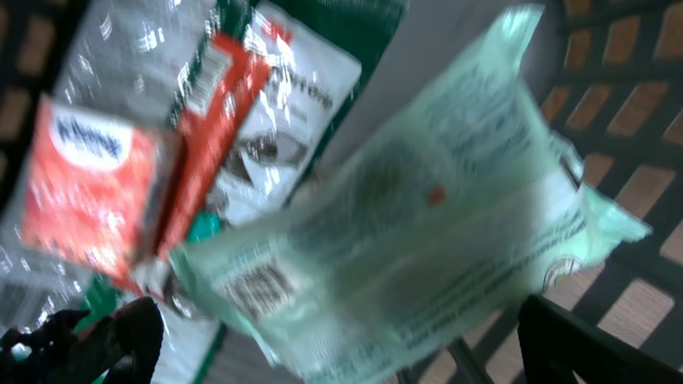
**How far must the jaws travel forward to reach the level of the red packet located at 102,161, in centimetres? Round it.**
Approx. 8 centimetres

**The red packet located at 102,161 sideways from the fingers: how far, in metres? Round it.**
Left by 0.11 metres

